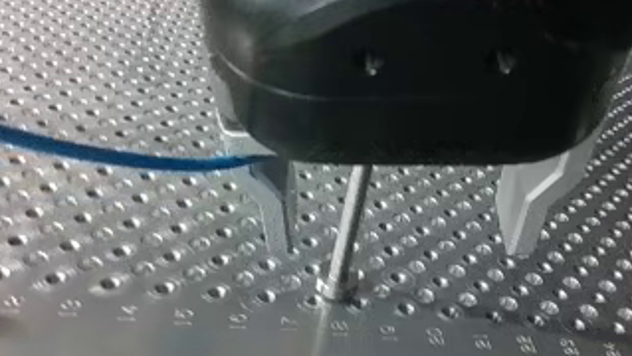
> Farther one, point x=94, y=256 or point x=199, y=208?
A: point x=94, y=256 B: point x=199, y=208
B
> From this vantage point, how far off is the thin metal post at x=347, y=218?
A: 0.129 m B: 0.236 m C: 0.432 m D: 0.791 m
B
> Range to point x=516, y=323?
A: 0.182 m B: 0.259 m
B
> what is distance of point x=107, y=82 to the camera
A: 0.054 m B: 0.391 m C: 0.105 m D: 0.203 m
B
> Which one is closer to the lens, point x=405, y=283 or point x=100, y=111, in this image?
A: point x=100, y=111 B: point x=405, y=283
B
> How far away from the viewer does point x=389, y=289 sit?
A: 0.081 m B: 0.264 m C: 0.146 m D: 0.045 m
B
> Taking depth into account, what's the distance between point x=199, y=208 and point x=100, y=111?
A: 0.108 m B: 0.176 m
A
